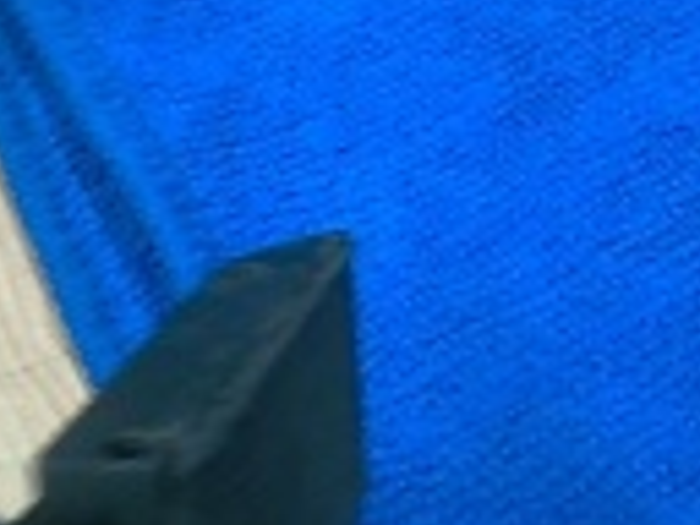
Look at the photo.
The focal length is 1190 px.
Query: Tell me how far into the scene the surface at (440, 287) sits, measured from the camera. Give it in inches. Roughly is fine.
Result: Roughly 5 inches.
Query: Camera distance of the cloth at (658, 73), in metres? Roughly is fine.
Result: Approximately 0.14 metres.
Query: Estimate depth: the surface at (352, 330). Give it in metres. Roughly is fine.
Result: 0.09 metres or so.
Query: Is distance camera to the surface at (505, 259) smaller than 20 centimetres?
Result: Yes
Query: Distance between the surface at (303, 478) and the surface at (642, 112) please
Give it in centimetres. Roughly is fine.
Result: About 7 centimetres.
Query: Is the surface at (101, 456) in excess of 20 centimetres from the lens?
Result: No
